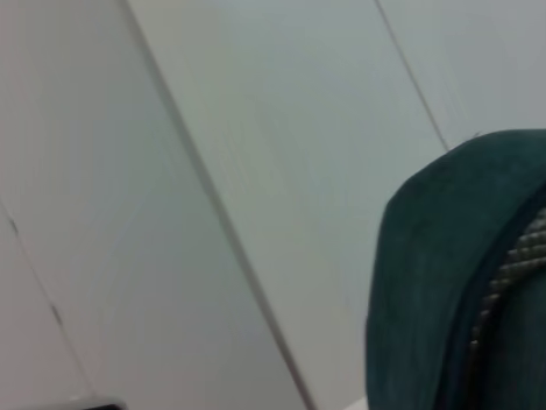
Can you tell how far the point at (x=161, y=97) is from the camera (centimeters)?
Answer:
Depth: 156.4 cm.
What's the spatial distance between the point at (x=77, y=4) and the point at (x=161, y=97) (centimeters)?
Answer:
About 26.8 cm.
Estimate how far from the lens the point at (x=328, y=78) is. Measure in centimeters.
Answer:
Roughly 83.6 cm from the viewpoint.
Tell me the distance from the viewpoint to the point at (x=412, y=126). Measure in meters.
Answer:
0.723 m from the camera.
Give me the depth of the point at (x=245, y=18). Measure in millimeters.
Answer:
It's 974 mm away.
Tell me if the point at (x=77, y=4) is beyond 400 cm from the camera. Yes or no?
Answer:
no
